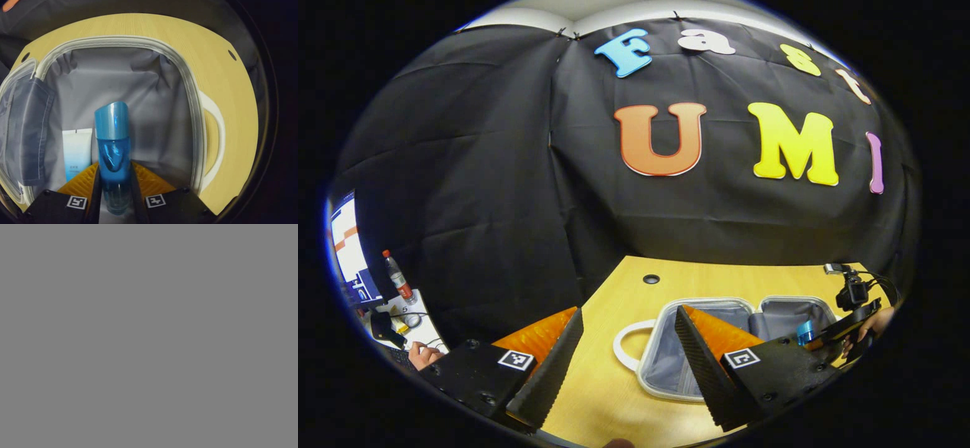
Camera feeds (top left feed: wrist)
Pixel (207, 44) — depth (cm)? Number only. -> 35.3
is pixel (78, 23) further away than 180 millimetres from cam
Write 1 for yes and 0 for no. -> 1
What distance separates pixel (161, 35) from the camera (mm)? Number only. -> 333
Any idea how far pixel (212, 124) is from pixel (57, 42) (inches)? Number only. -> 20.8
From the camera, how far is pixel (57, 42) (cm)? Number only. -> 30.8
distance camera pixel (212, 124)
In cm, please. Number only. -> 24.7
